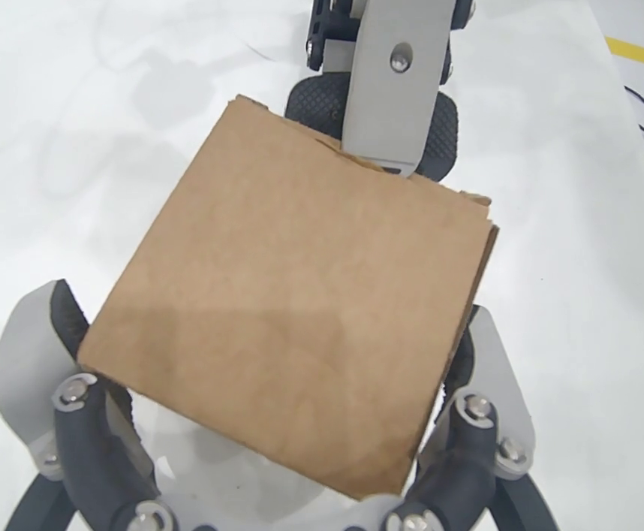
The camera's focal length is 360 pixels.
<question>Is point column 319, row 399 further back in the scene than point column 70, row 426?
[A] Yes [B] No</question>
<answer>A</answer>
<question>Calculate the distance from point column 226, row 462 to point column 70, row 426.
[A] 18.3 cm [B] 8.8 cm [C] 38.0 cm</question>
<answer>B</answer>
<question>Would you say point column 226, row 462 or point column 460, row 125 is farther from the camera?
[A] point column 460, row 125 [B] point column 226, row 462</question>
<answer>A</answer>
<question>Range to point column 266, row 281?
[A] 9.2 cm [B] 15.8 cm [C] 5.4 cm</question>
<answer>A</answer>
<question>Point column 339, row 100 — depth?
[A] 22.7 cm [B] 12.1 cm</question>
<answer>B</answer>
